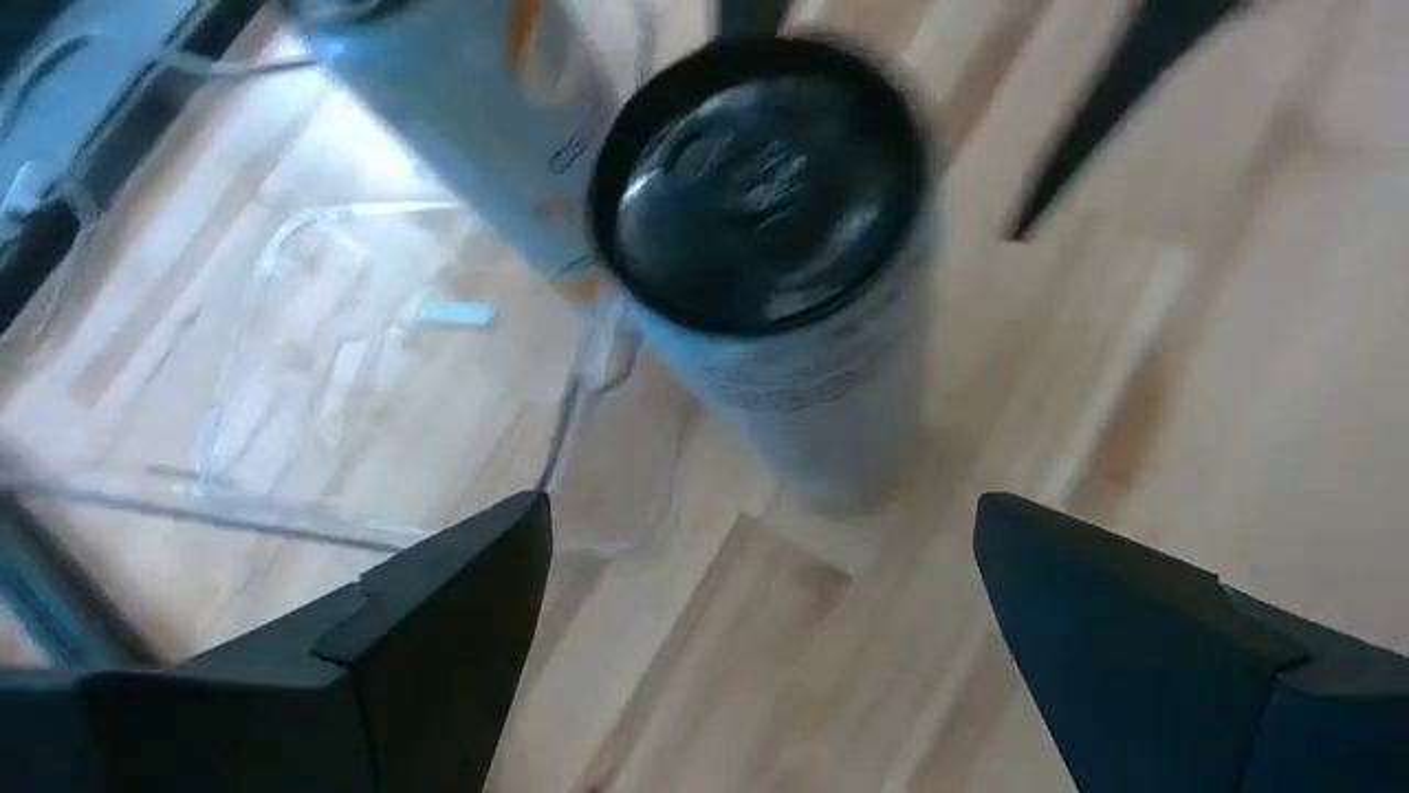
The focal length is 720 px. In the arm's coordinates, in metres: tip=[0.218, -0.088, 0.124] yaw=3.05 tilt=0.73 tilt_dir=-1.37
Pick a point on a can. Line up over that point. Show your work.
Can: pixel (760, 188)
Going straight down, the gripper lands at: (847, 595)
Gap right in the image ~ 0.003 m
Gap up in the image ~ 0.048 m
Image right, in the arm's axes = (cos(yaw), sin(yaw)) = (cos(3.05), sin(3.05)) = (-0.996, 0.091)
Image up, in the arm's axes = (-sin(yaw), cos(yaw)) = (-0.091, -0.996)
Move = gap right * image right + gap up * image up = 0.003 * (-0.996, 0.091) + 0.048 * (-0.091, -0.996) = (-0.007, -0.048) m
Goal = tip + move = (0.218, -0.088) + (-0.007, -0.048) = (0.211, -0.136) m
Distance to move = sqrt((-0.007)**2 + (-0.048)**2) = 0.049 m
Already lined up (within 0.02 m)? 0.049 >= 0.02, so no
